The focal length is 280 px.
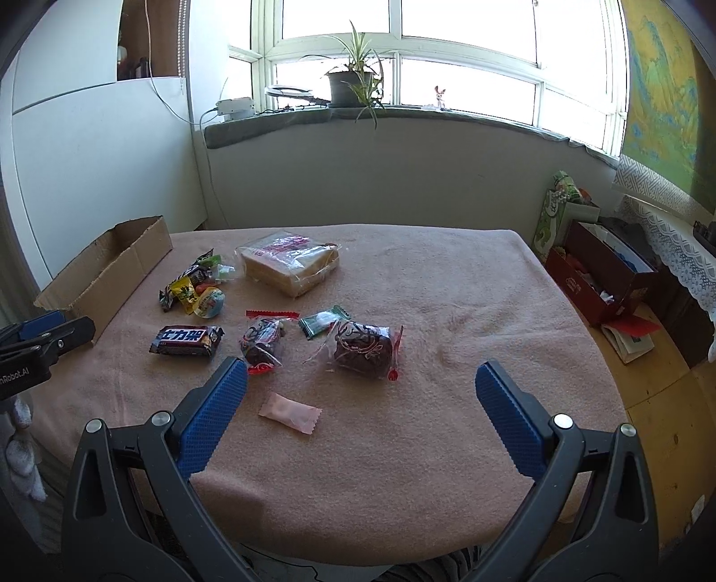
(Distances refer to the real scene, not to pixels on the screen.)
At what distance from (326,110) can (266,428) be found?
768 millimetres

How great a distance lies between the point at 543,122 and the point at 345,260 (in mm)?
1720

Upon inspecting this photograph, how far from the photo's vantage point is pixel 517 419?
0.067 meters

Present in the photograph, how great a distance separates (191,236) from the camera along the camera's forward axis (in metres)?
0.447

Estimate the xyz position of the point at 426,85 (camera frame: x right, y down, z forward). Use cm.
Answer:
(36.2, -106.3, 117.9)

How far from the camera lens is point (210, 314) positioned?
27.3 cm

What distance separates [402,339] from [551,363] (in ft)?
0.493

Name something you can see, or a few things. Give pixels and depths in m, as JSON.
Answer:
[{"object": "small pink candy", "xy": [291, 412], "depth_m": 0.185}, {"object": "small green packet", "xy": [319, 320], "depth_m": 0.266}, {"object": "potted plant", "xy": [353, 75], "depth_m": 0.621}]

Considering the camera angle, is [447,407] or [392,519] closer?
[392,519]

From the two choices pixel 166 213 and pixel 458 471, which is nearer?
pixel 458 471

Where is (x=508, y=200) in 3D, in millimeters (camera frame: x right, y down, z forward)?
(492, -273, 792)

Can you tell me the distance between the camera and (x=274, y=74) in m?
1.148

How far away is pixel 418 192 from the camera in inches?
31.16

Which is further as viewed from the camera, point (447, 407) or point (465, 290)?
point (465, 290)

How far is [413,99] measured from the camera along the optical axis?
4.024 feet

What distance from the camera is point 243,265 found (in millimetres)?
336

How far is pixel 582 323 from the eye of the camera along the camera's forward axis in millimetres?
229

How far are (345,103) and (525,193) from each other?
64.4cm
